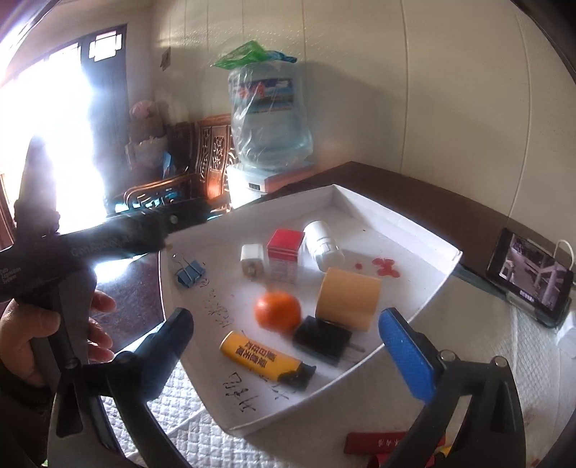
sensor-to-point at column 295, row 163 distance (meters) ... 0.717
the point at column 282, row 274 vs the point at column 205, row 107 nearer camera ... point at column 282, row 274
the point at column 206, row 185 vs the point at column 169, row 145 nearer camera ... point at column 206, row 185
more distant: the point at column 151, row 239 or the point at column 198, row 414 ... point at column 198, row 414
dist the point at column 205, row 107 to the point at column 206, row 185 (meters) ... 0.549
